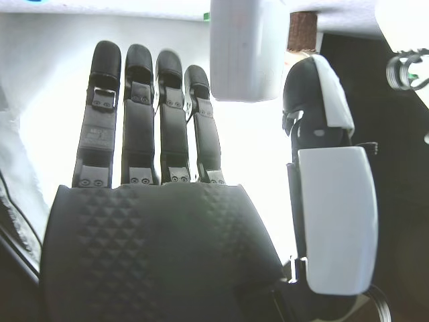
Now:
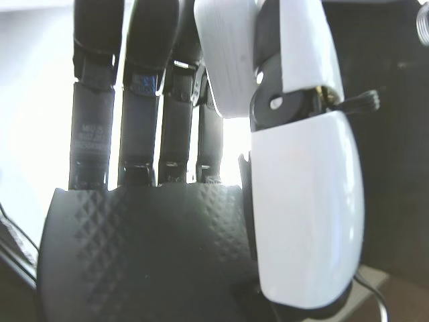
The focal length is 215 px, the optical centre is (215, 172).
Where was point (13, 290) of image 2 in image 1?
[4, 269]
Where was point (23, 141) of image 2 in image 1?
[37, 131]
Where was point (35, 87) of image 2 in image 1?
[56, 84]
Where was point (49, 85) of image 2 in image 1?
[68, 84]
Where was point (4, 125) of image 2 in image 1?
[21, 114]
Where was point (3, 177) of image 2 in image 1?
[12, 162]
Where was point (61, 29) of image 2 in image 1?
[87, 35]
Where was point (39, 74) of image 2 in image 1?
[61, 72]
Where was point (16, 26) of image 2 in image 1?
[47, 28]
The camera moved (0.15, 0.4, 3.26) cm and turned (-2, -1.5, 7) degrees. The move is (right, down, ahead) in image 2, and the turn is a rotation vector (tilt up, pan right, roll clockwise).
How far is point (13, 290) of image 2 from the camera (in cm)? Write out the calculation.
Same point in image 1: (4, 269)
Lens distortion: too large to triangulate
Depth by eye ≈ 35.0 cm
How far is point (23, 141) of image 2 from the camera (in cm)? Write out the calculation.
Same point in image 1: (37, 131)
Lens distortion: too large to triangulate
Depth by eye ≈ 31.5 cm
